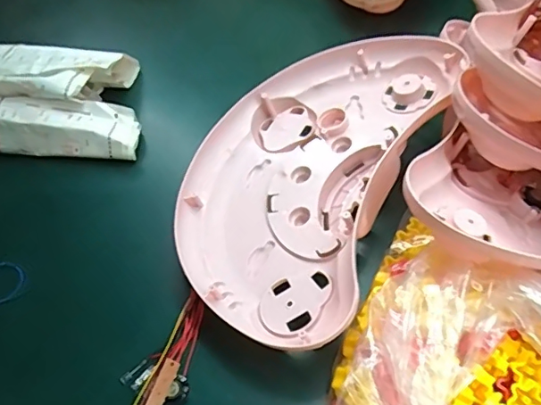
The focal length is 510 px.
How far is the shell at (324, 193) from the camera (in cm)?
48.9
